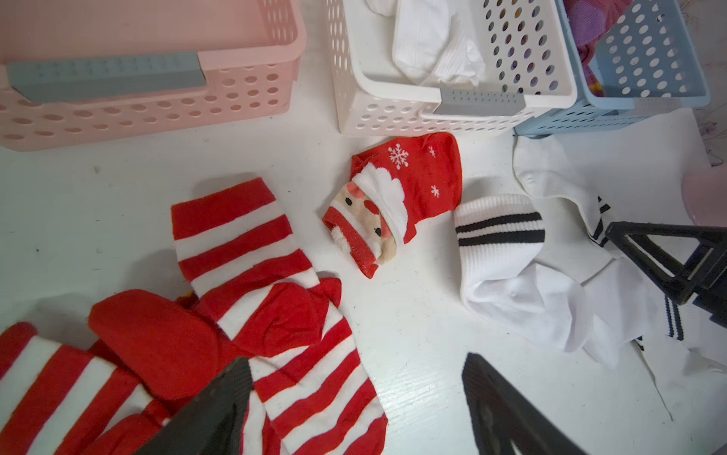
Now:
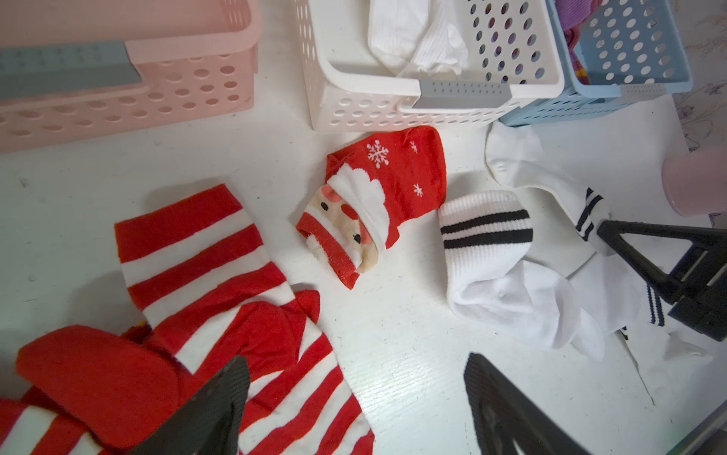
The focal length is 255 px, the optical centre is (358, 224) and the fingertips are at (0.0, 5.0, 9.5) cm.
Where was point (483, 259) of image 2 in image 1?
[495, 257]
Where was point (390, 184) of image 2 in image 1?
[409, 184]
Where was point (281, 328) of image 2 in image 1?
[307, 307]
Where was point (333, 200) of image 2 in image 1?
[357, 196]
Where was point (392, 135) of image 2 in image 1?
[411, 140]
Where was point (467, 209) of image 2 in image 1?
[481, 211]
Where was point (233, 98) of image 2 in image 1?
[273, 102]
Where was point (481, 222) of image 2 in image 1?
[495, 222]
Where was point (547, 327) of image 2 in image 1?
[559, 331]
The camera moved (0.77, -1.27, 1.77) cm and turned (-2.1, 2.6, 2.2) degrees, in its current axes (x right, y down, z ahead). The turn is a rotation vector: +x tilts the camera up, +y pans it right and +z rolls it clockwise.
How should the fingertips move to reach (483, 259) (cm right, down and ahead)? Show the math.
In image 1: (495, 257)
Lens distortion: small
Corrected for the turn = (495, 257) rotated by (2.1, -2.6, -2.2) degrees = (481, 242)
Parallax in y = 242 - 259 = -17 px
Pixels from centre = 242 - 224 = 18 px
Depth = (focal length · move down - pixels from centre · move ahead) / parallax = (255 · (-1.27) - 18 · 1.77) / (-17) = (-323.85 - 31.86) / (-17) = -355.71 / (-17) = 20.9 cm
Right of the camera ≈ 10.2 cm
Down from the camera ≈ 2.7 cm
From the fingertips = (right, down, depth) - fingertips = (10.2, 2.7, 20.9) - (0.0, 5.0, 9.5) = (10.2, -2.3, 11.4) cm
If I closed now, would that point be between the fingertips? no
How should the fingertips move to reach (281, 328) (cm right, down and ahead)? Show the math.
In image 1: (307, 307)
Lens distortion: small
Corrected for the turn = (307, 307) rotated by (2.1, -2.6, -2.2) degrees = (299, 300)
Parallax in y = 300 - 328 = -28 px
Pixels from centre = 300 - 224 = 76 px
Depth = (focal length · move down - pixels from centre · move ahead) / parallax = (255 · (-1.27) - 76 · 1.77) / (-28) = (-323.85 - 134.52) / (-28) = -458.37 / (-28) = 16.4 cm
Right of the camera ≈ -5.0 cm
Down from the camera ≈ 6.2 cm
From the fingertips = (right, down, depth) - fingertips = (-5.0, 6.2, 16.4) - (0.0, 5.0, 9.5) = (-5.0, 1.2, 6.9) cm
If I closed now, would that point be between the fingertips? no
